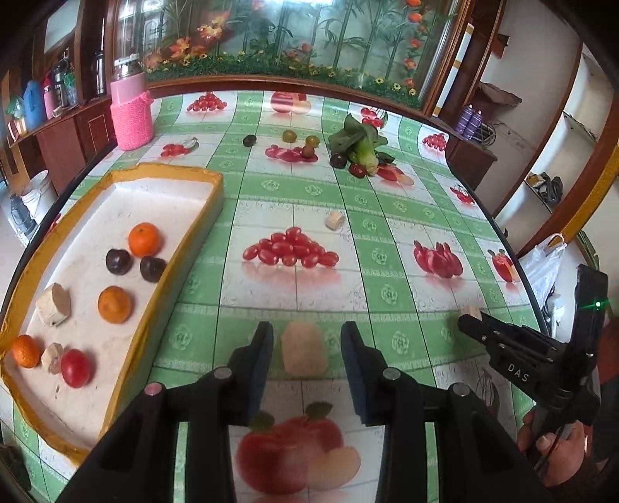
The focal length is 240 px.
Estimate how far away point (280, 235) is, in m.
0.250
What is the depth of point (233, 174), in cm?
29.9
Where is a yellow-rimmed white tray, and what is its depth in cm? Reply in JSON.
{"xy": [182, 248], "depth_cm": 16.6}
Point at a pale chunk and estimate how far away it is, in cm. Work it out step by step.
Location: (303, 354)
Endpoints: (281, 352), (327, 346)
Size in the image = sqrt((327 - 281)**2 + (352 - 346)**2) = 46 px
Physical size ~ 3.8 cm
Distance = focal length * physical size / size in the image = 240 * 3.8 / 46 = 19.8 cm
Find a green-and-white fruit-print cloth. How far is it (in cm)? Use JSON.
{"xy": [387, 217], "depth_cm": 30.9}
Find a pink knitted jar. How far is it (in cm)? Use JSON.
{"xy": [130, 116], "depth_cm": 26.1}
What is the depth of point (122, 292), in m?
0.154
